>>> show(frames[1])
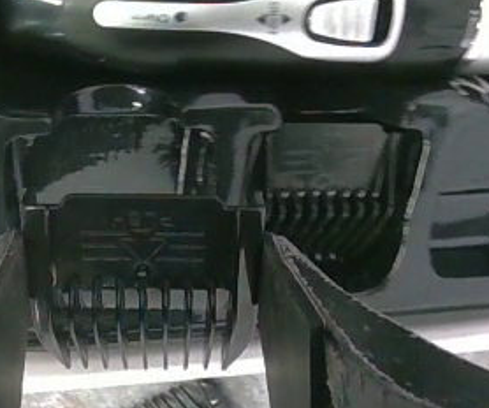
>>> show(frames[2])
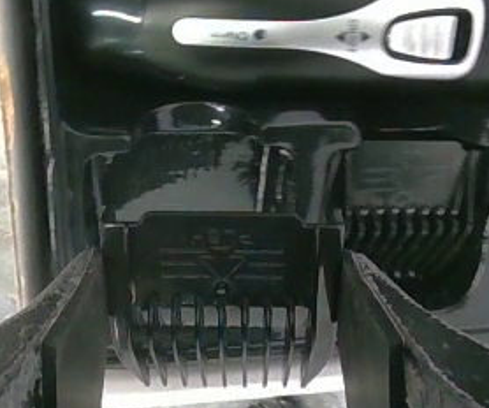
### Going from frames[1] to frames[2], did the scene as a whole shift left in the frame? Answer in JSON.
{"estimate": "no"}

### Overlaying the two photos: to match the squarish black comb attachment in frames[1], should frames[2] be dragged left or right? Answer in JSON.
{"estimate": "left"}

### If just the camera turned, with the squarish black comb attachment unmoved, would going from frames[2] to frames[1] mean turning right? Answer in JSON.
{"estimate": "yes"}

